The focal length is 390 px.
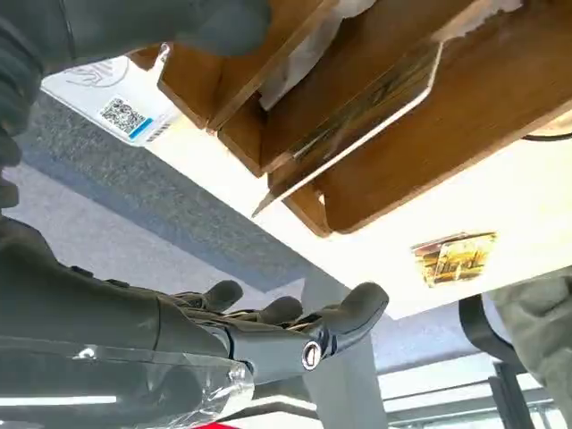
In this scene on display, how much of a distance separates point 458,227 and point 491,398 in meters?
3.637

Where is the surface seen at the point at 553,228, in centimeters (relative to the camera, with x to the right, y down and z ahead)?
(26.9, 1.4, 38.9)

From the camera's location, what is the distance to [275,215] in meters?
0.351

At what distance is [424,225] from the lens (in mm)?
373

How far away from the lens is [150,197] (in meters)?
1.506

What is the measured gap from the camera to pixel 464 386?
3372 mm

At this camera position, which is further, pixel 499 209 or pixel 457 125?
pixel 499 209

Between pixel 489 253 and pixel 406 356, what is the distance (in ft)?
9.720

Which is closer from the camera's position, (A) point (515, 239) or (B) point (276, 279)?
(A) point (515, 239)

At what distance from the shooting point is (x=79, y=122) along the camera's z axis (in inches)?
47.62

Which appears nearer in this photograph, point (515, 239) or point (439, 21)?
point (439, 21)

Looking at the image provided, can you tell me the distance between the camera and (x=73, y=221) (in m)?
1.583

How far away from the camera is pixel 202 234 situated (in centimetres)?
170.4

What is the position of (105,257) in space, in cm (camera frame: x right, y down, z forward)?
(-85.3, 20.5, 180.5)

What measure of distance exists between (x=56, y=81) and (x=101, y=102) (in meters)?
0.024

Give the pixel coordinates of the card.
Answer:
(357,121)

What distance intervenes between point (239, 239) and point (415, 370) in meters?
2.254

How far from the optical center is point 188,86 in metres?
0.136
